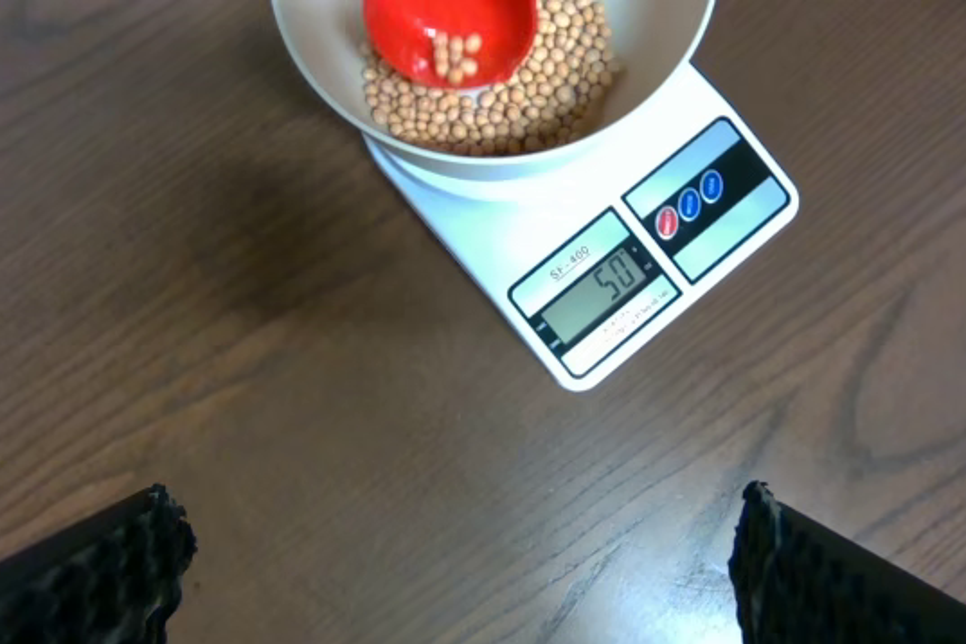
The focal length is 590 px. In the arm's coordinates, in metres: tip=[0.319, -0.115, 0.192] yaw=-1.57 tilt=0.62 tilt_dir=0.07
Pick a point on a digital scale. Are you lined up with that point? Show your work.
Digital scale: pixel (594, 243)
Going straight down, the gripper lands at: (481, 455)
Offset right in the picture ≈ 0.054 m
Offset up in the picture ≈ 0.104 m
Picture right, in the arm's axes = (cos(yaw), sin(yaw)) = (cos(-1.57), sin(-1.57)) = (0.001, -1.000)
Picture up, in the arm's axes = (-sin(yaw), cos(yaw)) = (1.000, 0.001)
Move = offset right × picture right + offset up × picture up = 0.054 × (0.001, -1.000) + 0.104 × (1.000, 0.001) = (0.104, -0.054) m
New position = tip + move = (0.319, -0.115) + (0.104, -0.054) = (0.423, -0.169) m
Length of the move = √(0.104² + (-0.054)²) = 0.117 m
Lined up (within 0.02 m)? 0.117 ≥ 0.02, so no
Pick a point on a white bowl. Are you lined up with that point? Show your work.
White bowl: pixel (659, 33)
Going straight down, the gripper lands at: (481, 455)
Offset right in the picture ≈ 0.073 m
Offset up in the picture ≈ 0.176 m
Picture right, in the arm's axes = (cos(yaw), sin(yaw)) = (cos(-1.57), sin(-1.57)) = (0.001, -1.000)
Picture up, in the arm's axes = (-sin(yaw), cos(yaw)) = (1.000, 0.001)
Move = offset right × picture right + offset up × picture up = 0.073 × (0.001, -1.000) + 0.176 × (1.000, 0.001) = (0.176, -0.073) m
New position = tip + move = (0.319, -0.115) + (0.176, -0.073) = (0.495, -0.188) m
Length of the move = √(0.176² + (-0.073)²) = 0.191 m
Lined up (within 0.02 m)? 0.191 ≥ 0.02, so no
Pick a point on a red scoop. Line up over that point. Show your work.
Red scoop: pixel (411, 27)
Going straight down, the gripper lands at: (481, 455)
Offset right in the picture ≈ -0.030 m
Offset up in the picture ≈ 0.178 m
Picture right, in the arm's axes = (cos(yaw), sin(yaw)) = (cos(-1.57), sin(-1.57)) = (0.001, -1.000)
Picture up, in the arm's axes = (-sin(yaw), cos(yaw)) = (1.000, 0.001)
Move = offset right × picture right + offset up × picture up = -0.030 × (0.001, -1.000) + 0.178 × (1.000, 0.001) = (0.178, 0.030) m
New position = tip + move = (0.319, -0.115) + (0.178, 0.030) = (0.497, -0.085) m
Length of the move = √(0.178² + 0.030²) = 0.181 m
Lined up already (within 0.02 m)? 0.181 ≥ 0.02, so no
